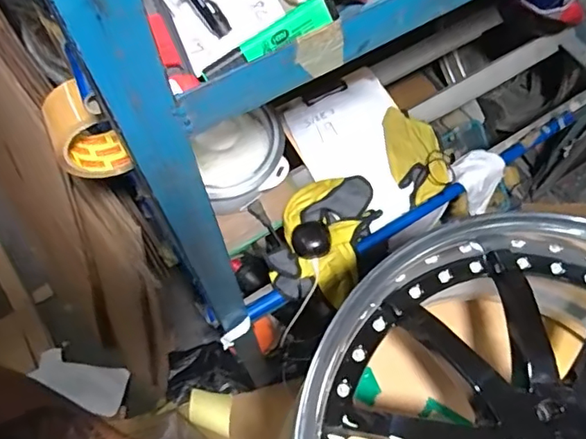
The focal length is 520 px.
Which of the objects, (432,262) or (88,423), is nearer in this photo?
(88,423)

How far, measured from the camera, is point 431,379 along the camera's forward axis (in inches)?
27.70

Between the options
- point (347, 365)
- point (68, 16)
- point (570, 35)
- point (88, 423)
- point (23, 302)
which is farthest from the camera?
point (23, 302)

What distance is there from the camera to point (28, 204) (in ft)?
5.111

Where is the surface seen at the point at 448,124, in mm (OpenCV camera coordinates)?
(537, -325, 1775)

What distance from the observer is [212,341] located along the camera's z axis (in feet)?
5.161

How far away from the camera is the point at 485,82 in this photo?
45.23 inches

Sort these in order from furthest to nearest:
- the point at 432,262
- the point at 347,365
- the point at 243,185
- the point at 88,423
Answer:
the point at 243,185, the point at 432,262, the point at 347,365, the point at 88,423

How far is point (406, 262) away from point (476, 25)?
88.9 cm

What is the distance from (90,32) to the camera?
29.6 cm

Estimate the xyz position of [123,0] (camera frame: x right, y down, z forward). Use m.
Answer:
(-0.089, -0.116, 0.289)

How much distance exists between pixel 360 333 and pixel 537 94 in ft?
5.156

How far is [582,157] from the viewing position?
1.738 metres

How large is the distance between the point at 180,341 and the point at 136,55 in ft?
4.434

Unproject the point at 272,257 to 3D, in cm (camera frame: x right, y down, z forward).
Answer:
(-3.2, 6.6, 89.3)

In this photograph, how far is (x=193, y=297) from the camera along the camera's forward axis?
1462mm

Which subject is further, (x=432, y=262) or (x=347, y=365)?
(x=432, y=262)

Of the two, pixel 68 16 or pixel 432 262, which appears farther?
pixel 432 262

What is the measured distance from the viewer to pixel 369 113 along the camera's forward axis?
1060 mm

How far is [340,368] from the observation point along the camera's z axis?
0.536m

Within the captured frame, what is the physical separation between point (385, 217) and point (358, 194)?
75 mm

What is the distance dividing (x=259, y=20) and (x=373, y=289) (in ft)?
0.900

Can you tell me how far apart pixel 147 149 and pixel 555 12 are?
114.5 cm
